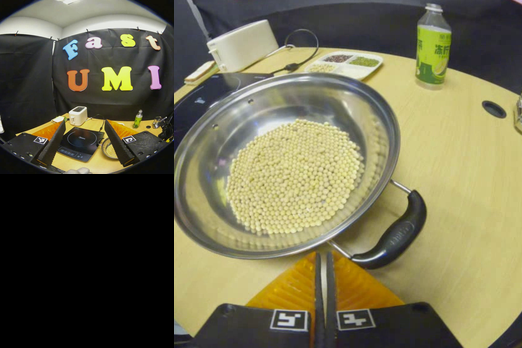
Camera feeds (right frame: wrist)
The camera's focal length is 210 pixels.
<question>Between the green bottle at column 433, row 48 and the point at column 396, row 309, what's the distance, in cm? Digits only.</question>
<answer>40.1</answer>
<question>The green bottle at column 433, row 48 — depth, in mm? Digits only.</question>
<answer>273</answer>
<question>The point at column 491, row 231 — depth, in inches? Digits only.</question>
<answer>7.5</answer>
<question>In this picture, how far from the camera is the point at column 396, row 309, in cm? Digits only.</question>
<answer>6.8</answer>
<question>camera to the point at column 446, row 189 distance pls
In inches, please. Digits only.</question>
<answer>9.1</answer>
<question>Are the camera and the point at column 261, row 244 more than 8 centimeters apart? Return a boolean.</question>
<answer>True</answer>
